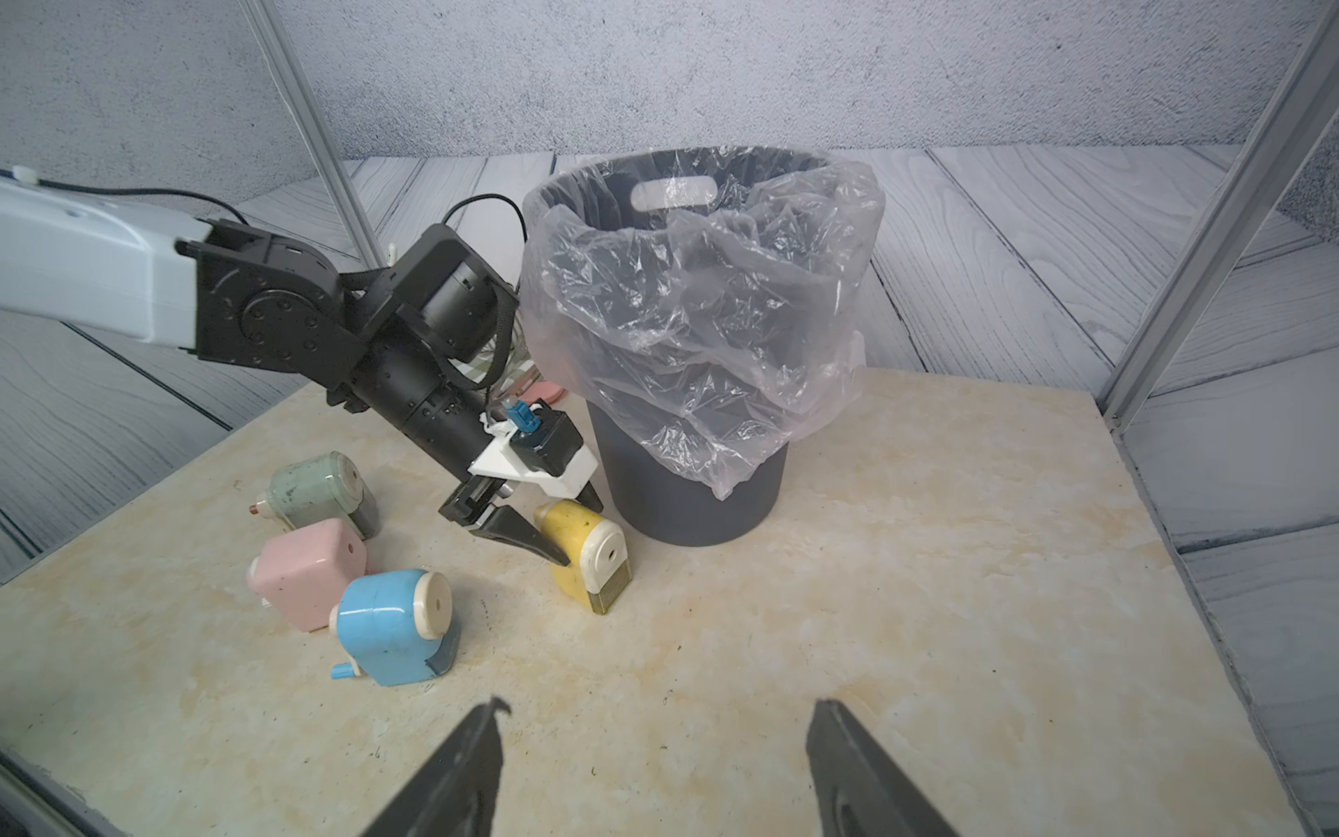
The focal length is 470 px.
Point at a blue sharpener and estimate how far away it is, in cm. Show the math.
Pixel: (391, 626)
Endpoints: (392, 571), (396, 685)
Apparent size = sqrt((396 - 392)^2 + (685 - 571)^2) = 114 px
Actual size: about 8.9 cm
Distance from the camera = focal length * actual size / apparent size = 470 * 8.9 / 114 = 36.7 cm
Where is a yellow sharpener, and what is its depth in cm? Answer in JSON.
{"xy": [588, 552], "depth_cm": 35.6}
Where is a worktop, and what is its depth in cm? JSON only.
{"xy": [905, 579], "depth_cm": 40.9}
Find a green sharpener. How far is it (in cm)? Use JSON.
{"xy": [323, 489], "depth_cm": 44.4}
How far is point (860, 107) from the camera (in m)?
0.519
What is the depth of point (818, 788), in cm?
8.8
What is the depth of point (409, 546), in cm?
47.6
